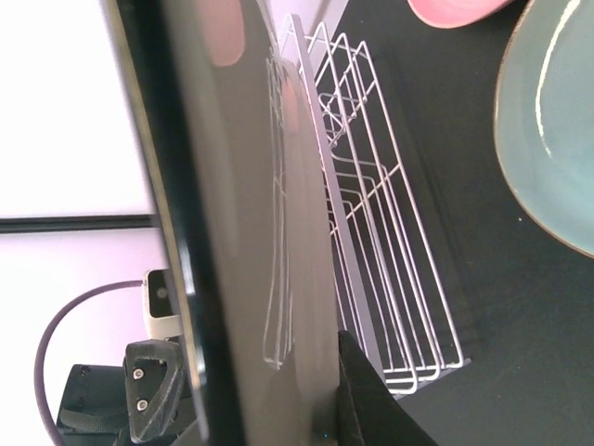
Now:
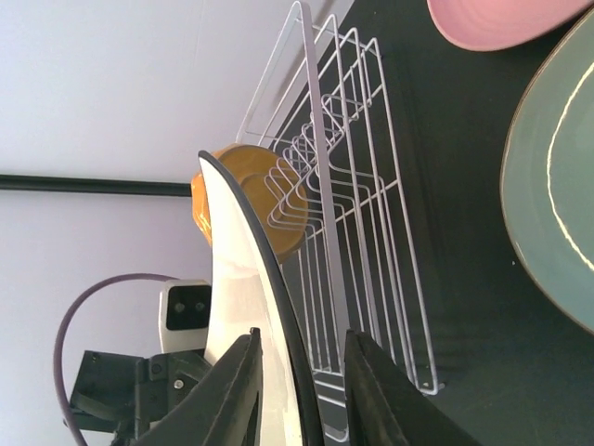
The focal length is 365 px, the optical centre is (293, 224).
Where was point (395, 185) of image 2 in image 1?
[398, 170]
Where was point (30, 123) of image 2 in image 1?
[51, 163]
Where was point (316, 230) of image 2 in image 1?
[329, 232]
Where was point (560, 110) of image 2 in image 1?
[539, 60]
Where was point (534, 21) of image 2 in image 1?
out of view
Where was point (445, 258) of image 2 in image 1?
[454, 230]
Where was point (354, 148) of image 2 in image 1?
[355, 142]
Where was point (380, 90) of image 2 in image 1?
[374, 86]
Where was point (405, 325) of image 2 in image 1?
[424, 306]
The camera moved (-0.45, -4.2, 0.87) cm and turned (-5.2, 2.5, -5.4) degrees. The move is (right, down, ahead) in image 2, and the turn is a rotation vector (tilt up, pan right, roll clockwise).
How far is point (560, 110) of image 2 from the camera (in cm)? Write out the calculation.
Match in image 1: (539, 60)
Lens distortion: small
Corrected for the turn = (539, 60) rotated by (5.2, -2.5, 5.4) degrees = (542, 48)
Shift in y = 48 - 110 = -62 px
Pixels from centre = 48 - 224 = -176 px
Depth = (focal length × move down - pixels from centre × move ahead) / shift = (365 × (-4.2) - (-176) × 0.87) / (-62) = (-1533 - (-153.12)) / (-62) = -1379.88 / (-62) = 22.3 cm
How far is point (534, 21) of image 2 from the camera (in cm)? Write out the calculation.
Match in image 1: out of view, so can't triangulate
Depth by eye ≈ 23.7 cm
